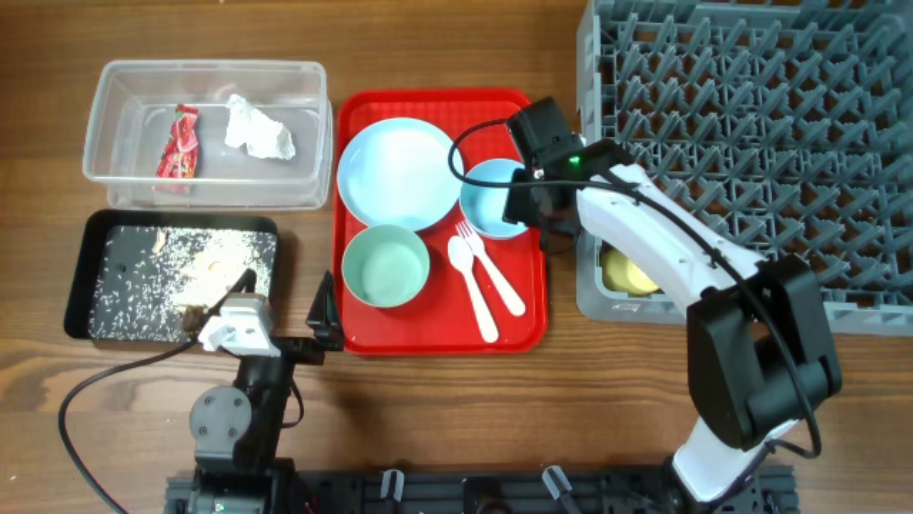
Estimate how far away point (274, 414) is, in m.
0.672
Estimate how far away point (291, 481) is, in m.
0.699
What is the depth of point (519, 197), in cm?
79.9
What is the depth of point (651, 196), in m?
0.564
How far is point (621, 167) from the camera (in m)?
0.601
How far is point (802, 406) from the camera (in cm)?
47.9
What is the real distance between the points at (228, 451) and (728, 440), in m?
0.418
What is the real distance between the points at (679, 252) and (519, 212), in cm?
31.0
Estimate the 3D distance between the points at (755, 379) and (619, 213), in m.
0.174
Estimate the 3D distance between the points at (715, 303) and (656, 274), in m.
0.084
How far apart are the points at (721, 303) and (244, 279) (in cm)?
51.5
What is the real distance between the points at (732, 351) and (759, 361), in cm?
4.6
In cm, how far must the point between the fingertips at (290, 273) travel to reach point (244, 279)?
5.1
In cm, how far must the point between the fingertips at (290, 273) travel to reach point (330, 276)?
5.1
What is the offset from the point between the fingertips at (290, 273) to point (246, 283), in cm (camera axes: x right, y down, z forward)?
-5.0, 1.1, -0.3
